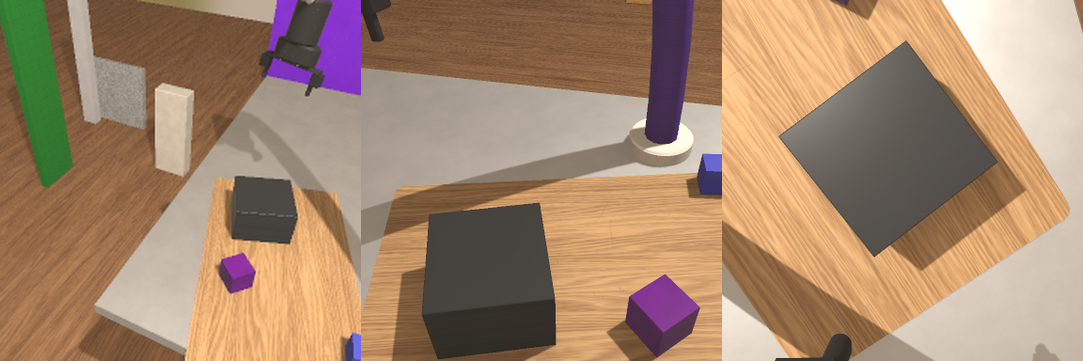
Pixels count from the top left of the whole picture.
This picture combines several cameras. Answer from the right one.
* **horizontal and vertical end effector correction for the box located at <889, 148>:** 58 millimetres left, 39 millimetres up.
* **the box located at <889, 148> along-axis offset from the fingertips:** 211 millimetres.
